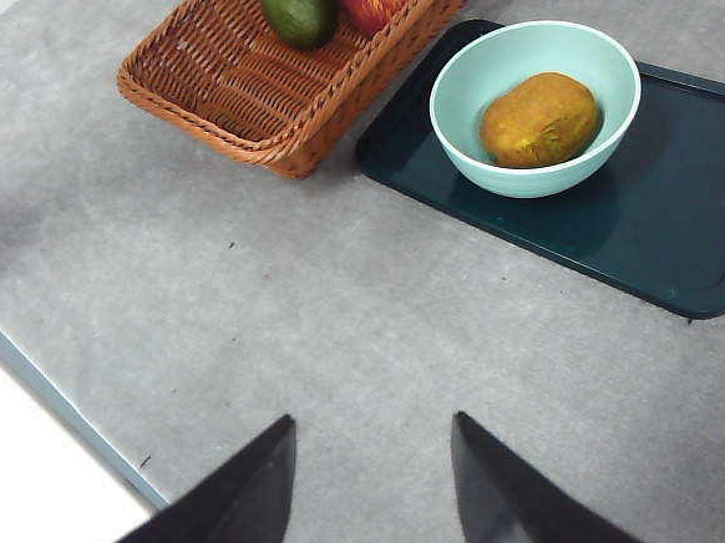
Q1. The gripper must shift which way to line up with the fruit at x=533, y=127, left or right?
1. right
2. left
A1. 1.

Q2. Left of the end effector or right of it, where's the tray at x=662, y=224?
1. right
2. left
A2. 1.

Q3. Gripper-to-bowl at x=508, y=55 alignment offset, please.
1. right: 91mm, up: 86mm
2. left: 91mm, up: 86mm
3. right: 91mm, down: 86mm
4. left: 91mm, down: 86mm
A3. 1.

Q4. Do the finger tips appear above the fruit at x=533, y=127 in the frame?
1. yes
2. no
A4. 2.

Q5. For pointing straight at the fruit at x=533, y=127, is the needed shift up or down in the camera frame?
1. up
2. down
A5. 1.

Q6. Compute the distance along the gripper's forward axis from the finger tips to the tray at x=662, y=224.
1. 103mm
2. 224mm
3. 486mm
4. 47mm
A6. 2.

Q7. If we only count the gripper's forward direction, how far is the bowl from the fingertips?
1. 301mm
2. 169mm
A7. 1.

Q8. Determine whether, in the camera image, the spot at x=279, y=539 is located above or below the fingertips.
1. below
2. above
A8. 1.

